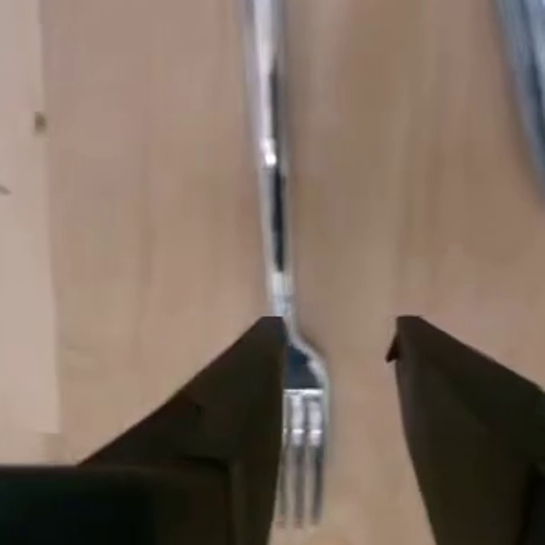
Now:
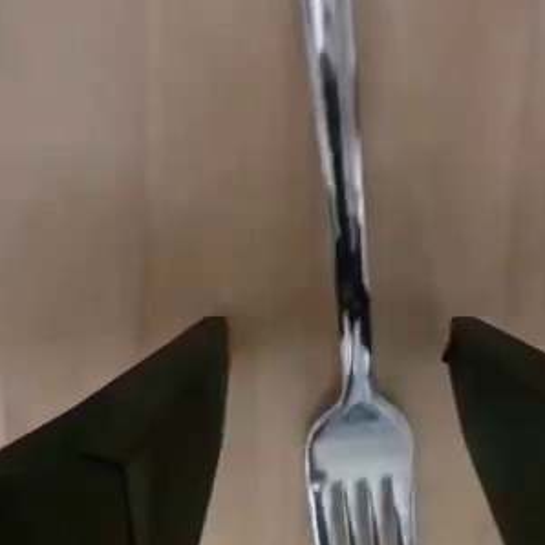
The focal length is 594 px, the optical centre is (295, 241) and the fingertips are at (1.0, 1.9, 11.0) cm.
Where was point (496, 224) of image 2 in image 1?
[390, 223]
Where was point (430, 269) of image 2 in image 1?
[341, 250]
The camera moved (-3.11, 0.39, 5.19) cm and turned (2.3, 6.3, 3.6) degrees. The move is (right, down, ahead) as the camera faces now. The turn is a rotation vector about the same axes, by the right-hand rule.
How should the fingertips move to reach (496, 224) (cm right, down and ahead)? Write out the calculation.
Match in image 1: (390, 223)
Lens distortion: small
Corrected for the turn = (390, 223) rotated by (-2.3, -6.3, -3.6) degrees = (323, 243)
Disparity in x = 323 - 496 = -173 px
Pixels from centre = 323 - 295 = 28 px
Depth = (focal length * move right - pixels from centre * move ahead) / disparity = (594 * (-3.11) - 28 * 5.19) / (-173) = (-1847.34 - 145.32) / (-173) = -1992.66 / (-173) = 11.5 cm
Right of the camera = (x - centre x) * depth / focal length = (496 - 295) * 11.5 / 594 = 3.9 cm
Down from the camera = (y - centre y) * depth / focal length = (224 - 241) * 11.5 / 594 = -0.3 cm
Offset = (right, down, depth) - fingertips = (3.9, -0.3, 11.5) - (1.0, 1.9, 11.0) = (2.9, -2.2, 0.5) cm
Is that point where the fingertips would close? no
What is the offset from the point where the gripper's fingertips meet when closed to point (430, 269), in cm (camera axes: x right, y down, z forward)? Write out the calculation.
Match in image 1: (341, 250)
Lens distortion: small
Corrected for the turn = (341, 250) rotated by (-2.3, -6.3, -3.6) degrees = (277, 273)
Disparity in x = 277 - 430 = -153 px
Pixels from centre = 277 - 295 = -18 px
Depth = (focal length * move right - pixels from centre * move ahead) / disparity = (594 * (-3.11) - (-18) * 5.19) / (-153) = (-1847.34 - (-93.42)) / (-153) = -1753.92 / (-153) = 11.5 cm
Right of the camera = (x - centre x) * depth / focal length = (430 - 295) * 11.5 / 594 = 2.6 cm
Down from the camera = (y - centre y) * depth / focal length = (269 - 241) * 11.5 / 594 = 0.5 cm
Offset = (right, down, depth) - fingertips = (2.6, 0.5, 11.5) - (1.0, 1.9, 11.0) = (1.6, -1.4, 0.5) cm
Is that point where the fingertips would close? maybe
